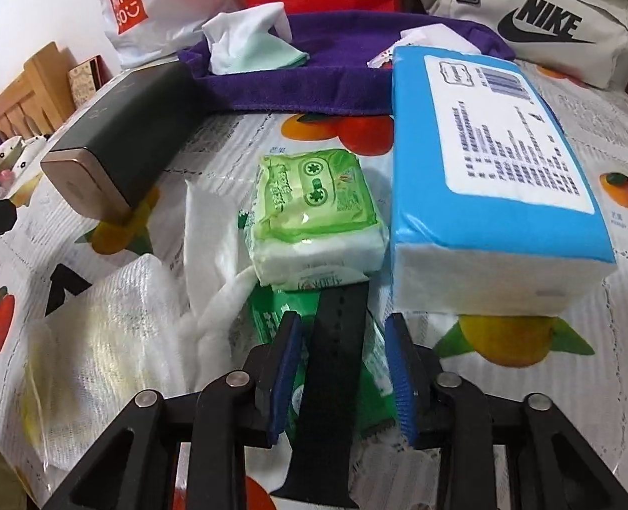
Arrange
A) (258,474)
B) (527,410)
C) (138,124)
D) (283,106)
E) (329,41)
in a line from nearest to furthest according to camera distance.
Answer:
1. (527,410)
2. (258,474)
3. (138,124)
4. (283,106)
5. (329,41)

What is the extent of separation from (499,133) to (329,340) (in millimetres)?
110

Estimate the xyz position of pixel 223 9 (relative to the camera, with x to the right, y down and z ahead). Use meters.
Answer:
(-0.152, -0.375, 0.349)

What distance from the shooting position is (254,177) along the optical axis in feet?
0.623

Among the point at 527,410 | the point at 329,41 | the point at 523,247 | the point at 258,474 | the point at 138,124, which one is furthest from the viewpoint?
the point at 329,41

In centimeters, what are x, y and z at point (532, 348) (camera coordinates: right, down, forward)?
(9.7, 4.4, 10.8)

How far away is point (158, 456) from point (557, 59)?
1.629ft

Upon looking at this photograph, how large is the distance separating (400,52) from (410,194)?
12.1 centimetres

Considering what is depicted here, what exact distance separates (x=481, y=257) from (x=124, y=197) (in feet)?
0.669

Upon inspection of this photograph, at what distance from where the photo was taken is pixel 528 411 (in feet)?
0.186

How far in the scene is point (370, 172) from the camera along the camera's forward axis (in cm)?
17.9

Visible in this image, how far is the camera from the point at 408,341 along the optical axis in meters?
0.094

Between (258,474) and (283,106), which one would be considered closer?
(258,474)

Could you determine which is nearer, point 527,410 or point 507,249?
point 527,410

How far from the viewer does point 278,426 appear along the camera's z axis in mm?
71

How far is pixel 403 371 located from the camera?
0.082 metres

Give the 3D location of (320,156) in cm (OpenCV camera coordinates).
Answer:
(0.3, -5.1, 15.3)

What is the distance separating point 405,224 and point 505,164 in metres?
0.048

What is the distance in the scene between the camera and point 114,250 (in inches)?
6.85

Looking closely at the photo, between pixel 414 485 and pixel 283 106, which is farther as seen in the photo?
pixel 283 106

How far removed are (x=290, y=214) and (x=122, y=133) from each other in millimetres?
134

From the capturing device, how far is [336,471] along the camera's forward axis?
90 mm

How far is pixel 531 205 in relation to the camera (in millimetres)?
83
